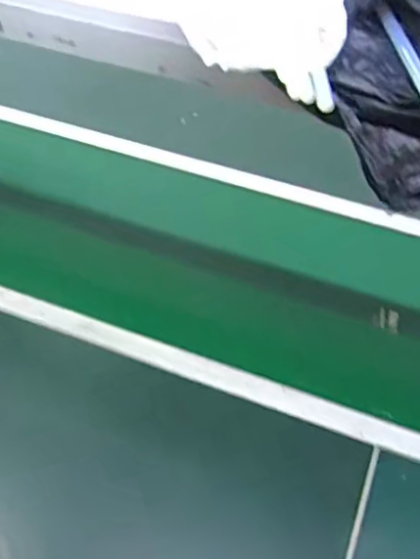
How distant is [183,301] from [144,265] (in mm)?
111

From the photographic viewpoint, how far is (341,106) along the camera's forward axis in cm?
49.3

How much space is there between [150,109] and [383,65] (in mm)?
904

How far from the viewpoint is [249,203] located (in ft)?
3.970

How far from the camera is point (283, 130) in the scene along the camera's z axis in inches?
45.82

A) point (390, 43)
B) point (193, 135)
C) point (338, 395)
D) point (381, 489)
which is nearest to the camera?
point (390, 43)

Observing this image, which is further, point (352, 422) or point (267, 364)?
point (267, 364)

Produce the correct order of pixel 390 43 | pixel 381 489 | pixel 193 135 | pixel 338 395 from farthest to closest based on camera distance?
pixel 193 135, pixel 338 395, pixel 381 489, pixel 390 43

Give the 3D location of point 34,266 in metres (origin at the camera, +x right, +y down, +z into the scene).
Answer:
(-0.361, -0.024, 1.243)

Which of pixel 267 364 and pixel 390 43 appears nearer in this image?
pixel 390 43

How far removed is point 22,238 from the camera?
3.991ft

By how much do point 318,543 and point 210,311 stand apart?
2.055 ft

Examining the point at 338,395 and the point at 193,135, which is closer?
the point at 338,395

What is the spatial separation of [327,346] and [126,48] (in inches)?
29.12

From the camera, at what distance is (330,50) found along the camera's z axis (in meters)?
0.501

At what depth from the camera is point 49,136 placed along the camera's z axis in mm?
1248

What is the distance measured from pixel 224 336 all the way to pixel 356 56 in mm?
842

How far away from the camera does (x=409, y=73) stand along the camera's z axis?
501 millimetres

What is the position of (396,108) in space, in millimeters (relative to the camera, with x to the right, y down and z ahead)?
(150, -136, 490)

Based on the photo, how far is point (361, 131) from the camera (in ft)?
1.602

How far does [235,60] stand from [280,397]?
511mm

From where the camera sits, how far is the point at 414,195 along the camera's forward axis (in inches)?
19.25

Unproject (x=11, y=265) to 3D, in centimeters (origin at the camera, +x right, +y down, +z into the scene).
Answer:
(-40.4, -2.6, 122.5)
